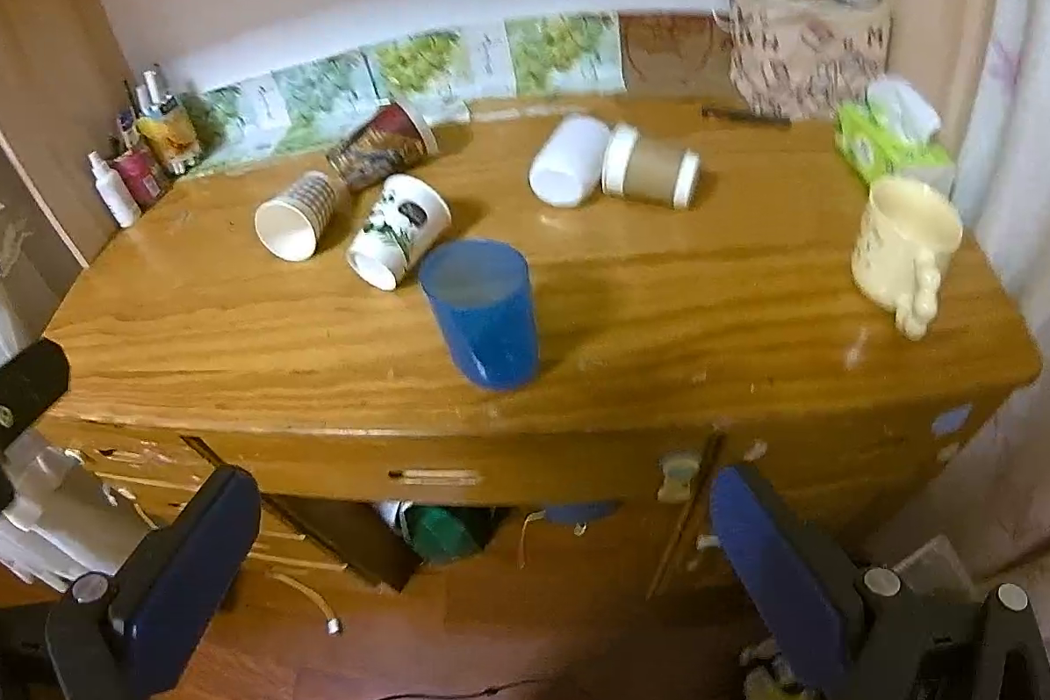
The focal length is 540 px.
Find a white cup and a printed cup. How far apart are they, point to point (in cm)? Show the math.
White cup: pixel (564, 172), depth ≈ 48.7 cm
Printed cup: pixel (291, 224), depth ≈ 51.8 cm
Difference in the image plane ≈ 27.2 cm
Depth difference = 51.8 - 48.7 = 3.1 cm
Straight-line distance = sqrt(difference in the image plane^2 + depth difference^2) = sqrt(27.2^2 + 3.1^2) = 27.4 cm
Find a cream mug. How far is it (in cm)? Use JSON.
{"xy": [891, 224], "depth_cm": 32.6}
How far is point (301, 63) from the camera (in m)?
0.719
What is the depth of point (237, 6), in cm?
64.6
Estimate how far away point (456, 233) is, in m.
0.527
